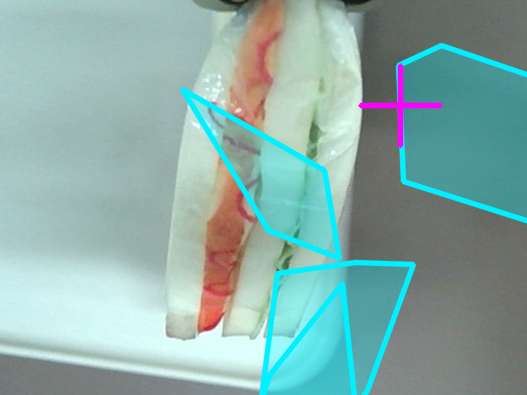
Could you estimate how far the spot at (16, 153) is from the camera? That's 26.1 cm.
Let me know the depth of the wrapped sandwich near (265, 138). Approximately 13.7 cm.
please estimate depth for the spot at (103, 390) Approximately 23.2 cm.
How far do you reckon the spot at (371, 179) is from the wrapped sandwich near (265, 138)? Looks like 14.5 cm.
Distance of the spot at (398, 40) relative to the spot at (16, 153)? About 21.9 cm.
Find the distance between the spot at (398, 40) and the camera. Estimated at 29.7 cm.
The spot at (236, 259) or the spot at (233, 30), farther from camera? The spot at (236, 259) sits farther back.
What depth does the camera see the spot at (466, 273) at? The depth is 25.9 cm.
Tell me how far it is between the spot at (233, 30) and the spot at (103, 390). I get 18.0 cm.
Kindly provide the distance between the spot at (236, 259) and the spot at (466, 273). Roughly 14.8 cm.
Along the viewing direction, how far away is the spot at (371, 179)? Its depth is about 27.1 cm.
